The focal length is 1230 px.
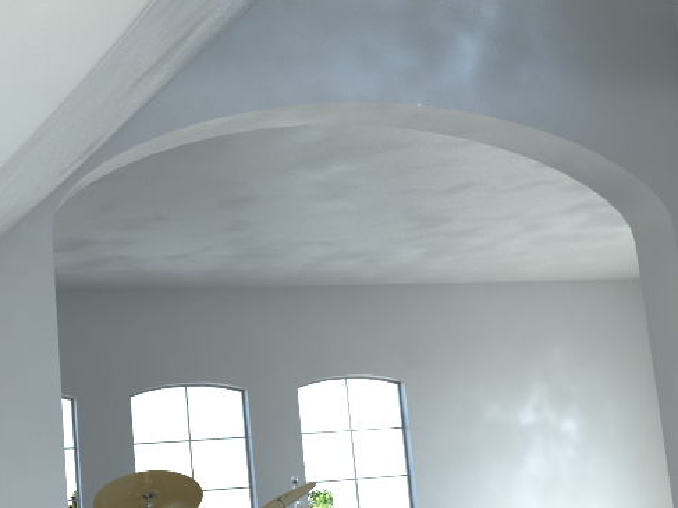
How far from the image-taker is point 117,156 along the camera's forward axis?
439cm

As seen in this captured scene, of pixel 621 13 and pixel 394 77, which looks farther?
pixel 621 13

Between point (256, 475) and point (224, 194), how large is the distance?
3.27m

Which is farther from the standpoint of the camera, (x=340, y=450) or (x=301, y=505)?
(x=340, y=450)

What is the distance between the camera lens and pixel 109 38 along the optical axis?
2.69 m

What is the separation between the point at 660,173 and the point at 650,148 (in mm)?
112

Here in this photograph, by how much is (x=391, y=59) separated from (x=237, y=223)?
3.13 metres

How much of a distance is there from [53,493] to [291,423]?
593 cm

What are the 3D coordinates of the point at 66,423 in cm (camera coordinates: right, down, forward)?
(-209, 130, 927)

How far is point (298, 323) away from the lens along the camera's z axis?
1010 cm

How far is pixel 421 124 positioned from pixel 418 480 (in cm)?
563

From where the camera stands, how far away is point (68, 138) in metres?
3.36

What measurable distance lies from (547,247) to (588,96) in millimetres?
4490

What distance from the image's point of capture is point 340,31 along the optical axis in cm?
484

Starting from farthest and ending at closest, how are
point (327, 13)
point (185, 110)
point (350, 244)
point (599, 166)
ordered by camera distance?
1. point (350, 244)
2. point (599, 166)
3. point (327, 13)
4. point (185, 110)

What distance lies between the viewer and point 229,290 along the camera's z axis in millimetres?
9933

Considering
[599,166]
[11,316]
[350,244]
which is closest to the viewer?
[11,316]

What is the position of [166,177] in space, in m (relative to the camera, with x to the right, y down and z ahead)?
(-0.94, -0.42, 6.69)

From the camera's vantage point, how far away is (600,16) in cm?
534

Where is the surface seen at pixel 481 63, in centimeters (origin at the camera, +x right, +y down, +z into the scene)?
(56, -76, 506)

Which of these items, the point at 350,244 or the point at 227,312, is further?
the point at 227,312

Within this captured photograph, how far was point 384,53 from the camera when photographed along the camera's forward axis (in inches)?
193

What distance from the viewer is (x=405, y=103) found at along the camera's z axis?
4877mm
